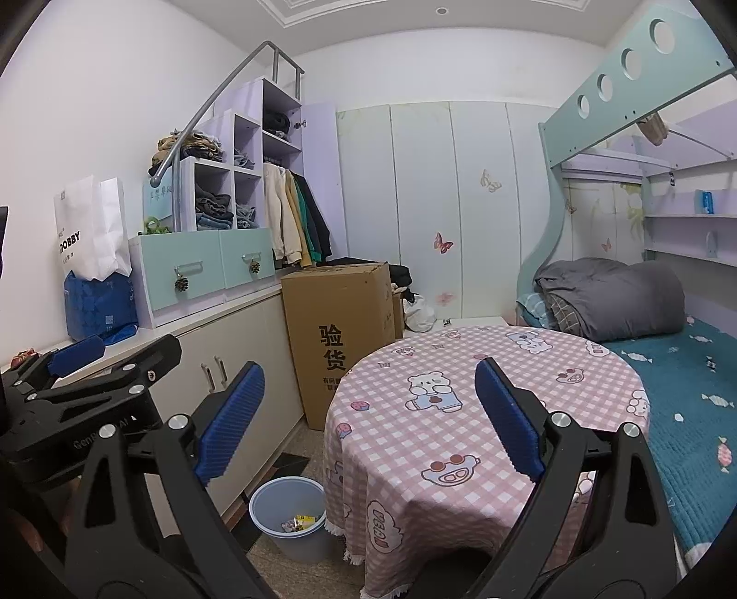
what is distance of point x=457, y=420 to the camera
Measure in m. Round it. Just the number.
0.35
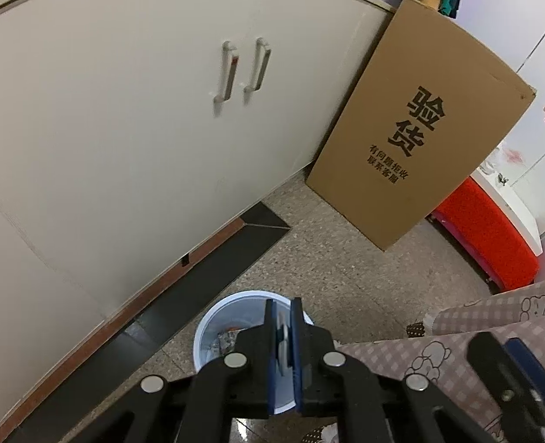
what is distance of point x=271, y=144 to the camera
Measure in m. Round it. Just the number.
0.66
